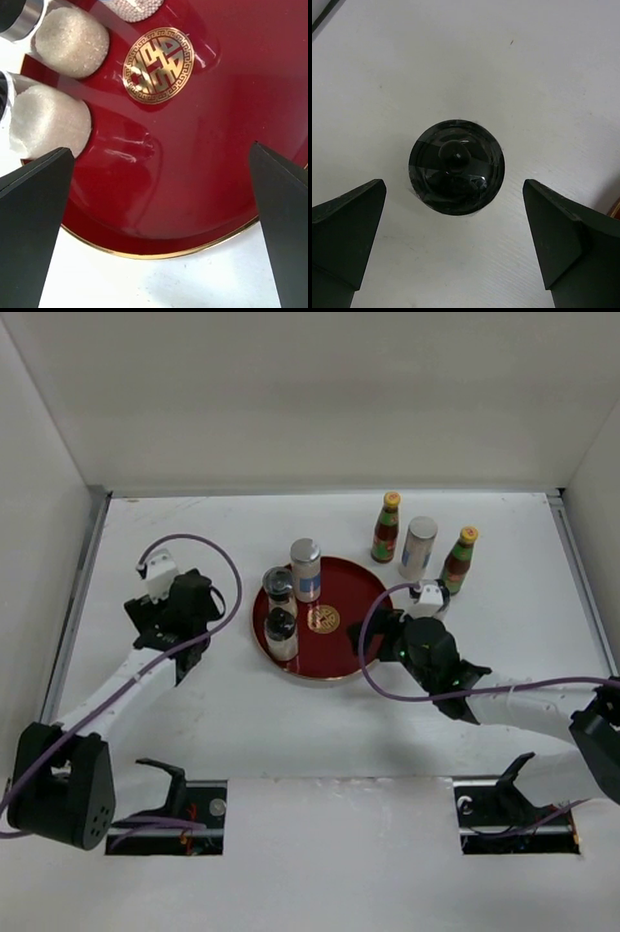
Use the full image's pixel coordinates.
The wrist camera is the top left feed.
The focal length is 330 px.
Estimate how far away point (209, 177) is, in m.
0.234
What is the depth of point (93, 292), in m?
0.259
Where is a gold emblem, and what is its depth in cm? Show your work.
Position in the image: (161, 67)
Edges: (140, 102), (177, 29)
Span in pixels = sqrt((177 - 140)^2 + (102 - 29)^2) = 82 px
Physical span: about 7.0 cm
Depth = focal length * physical span / span in pixels = 330 * 7.0 / 82 = 28.2 cm
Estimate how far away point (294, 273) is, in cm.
9.5
